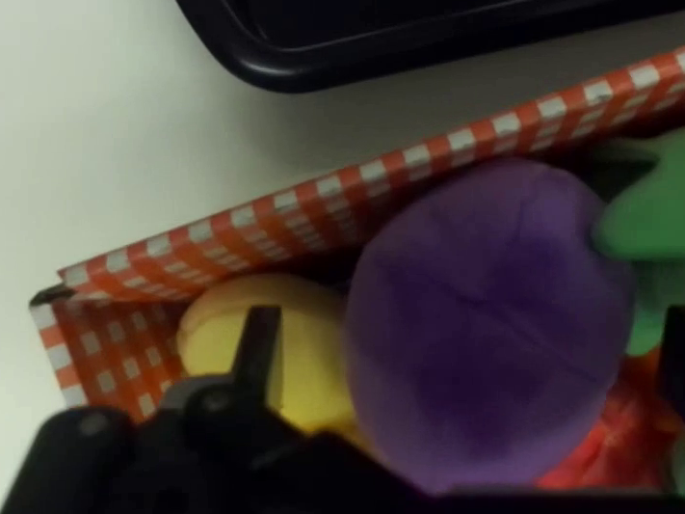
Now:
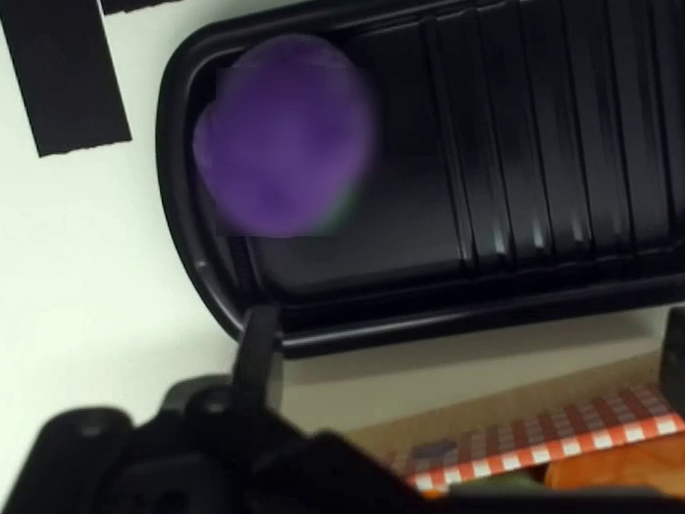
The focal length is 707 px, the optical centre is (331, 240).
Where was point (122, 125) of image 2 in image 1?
out of view
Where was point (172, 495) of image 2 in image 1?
on the gripper
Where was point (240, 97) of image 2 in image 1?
out of view
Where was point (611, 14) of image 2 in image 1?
out of view
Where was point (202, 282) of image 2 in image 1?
out of view
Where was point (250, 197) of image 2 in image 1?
out of view
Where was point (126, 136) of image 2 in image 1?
out of view
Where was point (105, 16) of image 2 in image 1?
out of view
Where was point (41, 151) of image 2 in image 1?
out of view
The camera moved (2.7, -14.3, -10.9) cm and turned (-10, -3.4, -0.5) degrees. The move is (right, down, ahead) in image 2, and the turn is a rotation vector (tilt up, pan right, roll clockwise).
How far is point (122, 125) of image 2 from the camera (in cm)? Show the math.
In image 1: out of view, so can't triangulate
Depth by eye ≈ 34.3 cm
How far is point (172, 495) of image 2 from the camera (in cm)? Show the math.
In image 1: it moves with the camera, so can't triangulate
Depth by eye ≈ 11.4 cm
